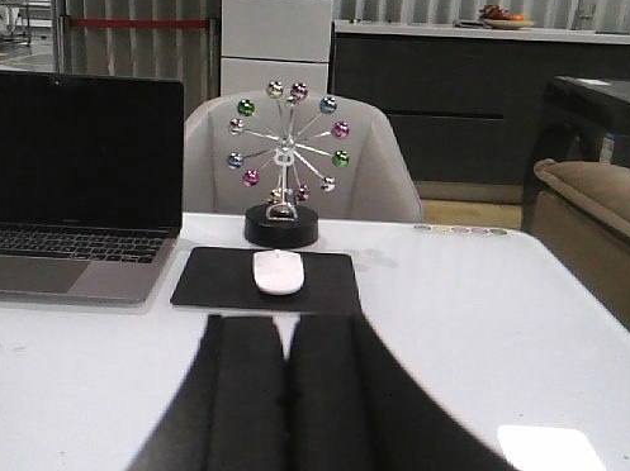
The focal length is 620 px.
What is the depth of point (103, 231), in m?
0.839
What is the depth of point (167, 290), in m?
0.705
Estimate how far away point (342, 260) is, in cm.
80.1
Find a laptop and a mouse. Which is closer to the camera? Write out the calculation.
Laptop: pixel (75, 156), depth ≈ 84.8 cm
Mouse: pixel (278, 271), depth ≈ 71.0 cm
Compare the depths: 71.0 < 84.8
Closer: mouse
